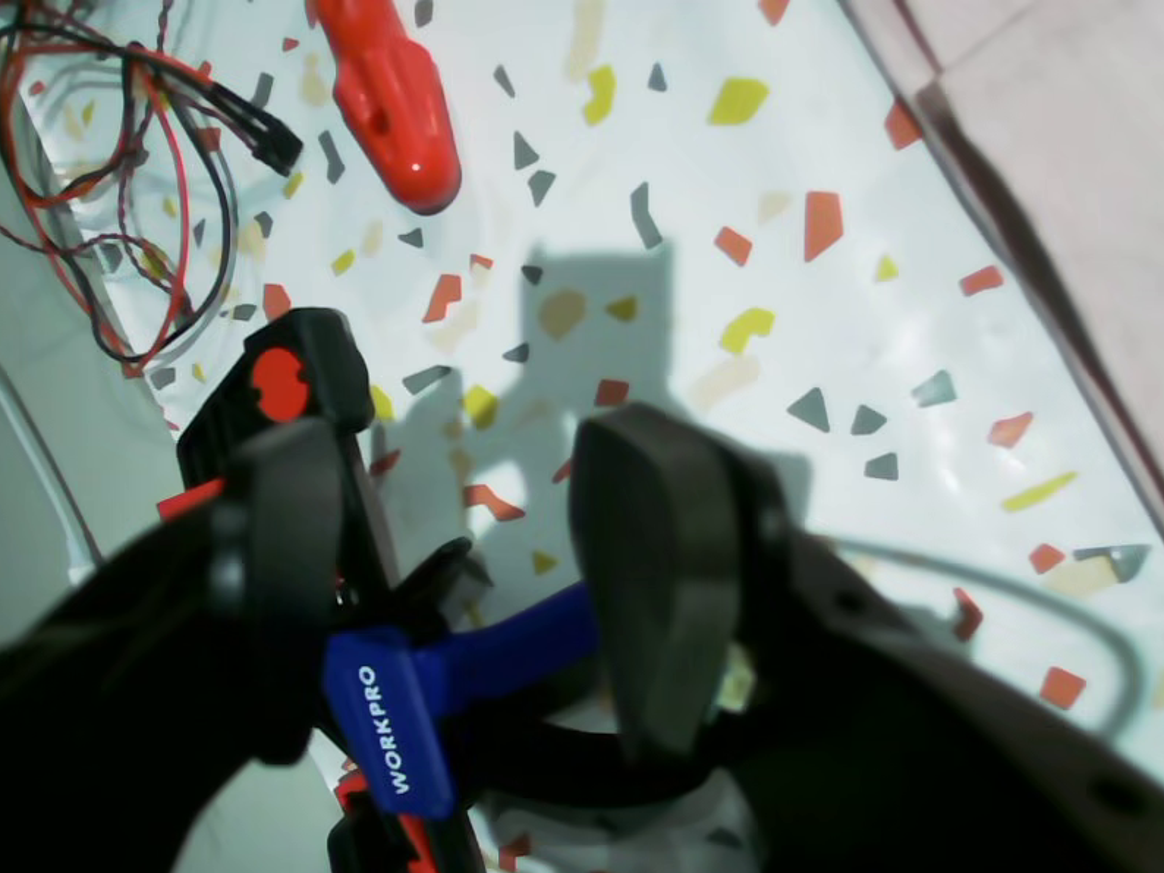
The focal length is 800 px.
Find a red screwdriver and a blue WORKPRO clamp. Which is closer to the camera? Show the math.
Red screwdriver: pixel (389, 94), depth ~ 19.8 cm
Blue WORKPRO clamp: pixel (389, 719), depth ~ 23.6 cm
Comparison: 19.8 < 23.6
Closer: red screwdriver
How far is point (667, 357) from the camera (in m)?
0.199
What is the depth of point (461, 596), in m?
0.244
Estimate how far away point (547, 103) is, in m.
0.201
